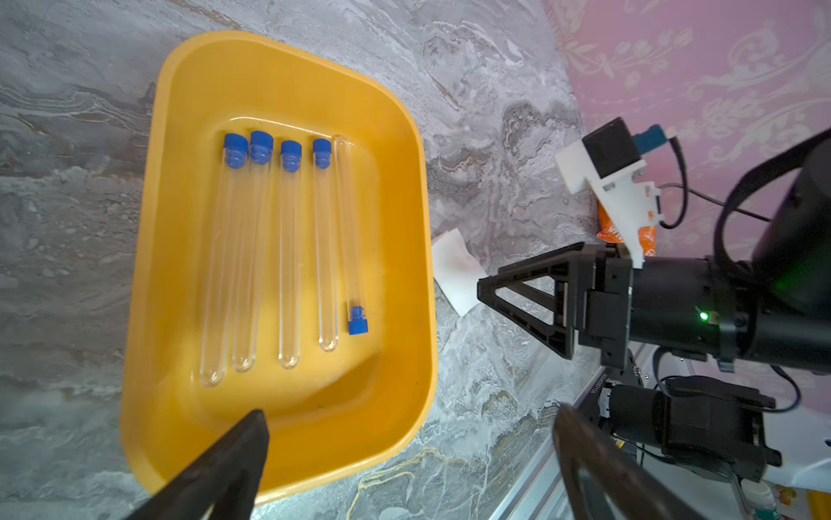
how far till the fingertips are even with the yellow plastic tray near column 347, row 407
Measure in inches. Digits only. -> 3.5
how much do we shift the wrist sideways to center the fingers on the yellow plastic tray
Measure in inches. -> left 1.9
